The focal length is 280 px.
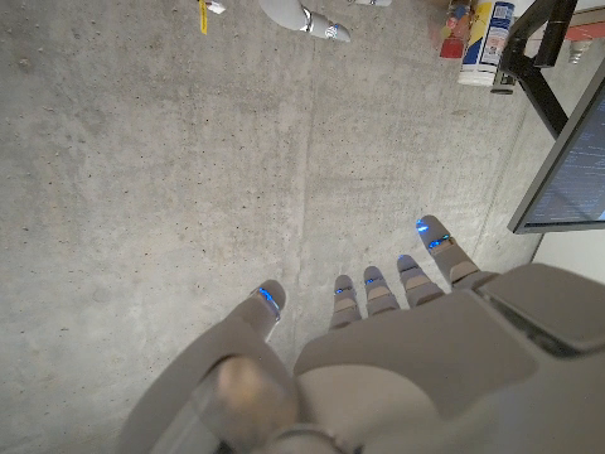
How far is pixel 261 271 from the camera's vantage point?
1080 millimetres

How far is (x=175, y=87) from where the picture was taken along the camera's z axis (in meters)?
0.78

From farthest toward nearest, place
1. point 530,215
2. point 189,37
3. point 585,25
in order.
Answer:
1. point 585,25
2. point 189,37
3. point 530,215

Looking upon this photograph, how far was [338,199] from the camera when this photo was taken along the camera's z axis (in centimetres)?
109.9

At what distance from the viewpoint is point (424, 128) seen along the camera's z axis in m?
1.13

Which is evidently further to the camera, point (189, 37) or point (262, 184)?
point (262, 184)

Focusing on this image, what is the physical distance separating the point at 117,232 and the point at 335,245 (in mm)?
749

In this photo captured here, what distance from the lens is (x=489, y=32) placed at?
32.43 inches

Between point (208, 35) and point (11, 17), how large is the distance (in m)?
0.38

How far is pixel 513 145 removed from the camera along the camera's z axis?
1.40 m

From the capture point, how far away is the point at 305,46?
85.9 centimetres

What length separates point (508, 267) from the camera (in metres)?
1.89

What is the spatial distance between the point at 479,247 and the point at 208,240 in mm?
1554

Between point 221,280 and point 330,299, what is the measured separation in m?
0.51

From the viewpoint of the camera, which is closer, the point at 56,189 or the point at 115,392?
the point at 56,189

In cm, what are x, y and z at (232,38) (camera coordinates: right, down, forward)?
(-18.3, -46.1, 78.8)

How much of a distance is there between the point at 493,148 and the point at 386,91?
2.421 feet

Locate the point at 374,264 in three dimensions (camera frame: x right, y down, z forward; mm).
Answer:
(350, 165, 1305)

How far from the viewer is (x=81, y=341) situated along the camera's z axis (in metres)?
0.93

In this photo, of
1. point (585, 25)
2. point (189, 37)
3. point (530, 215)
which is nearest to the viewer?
point (530, 215)

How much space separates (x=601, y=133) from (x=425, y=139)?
0.68 metres

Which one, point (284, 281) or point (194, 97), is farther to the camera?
point (284, 281)

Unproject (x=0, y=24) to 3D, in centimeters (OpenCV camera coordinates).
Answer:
(-61.0, -37.6, 64.0)
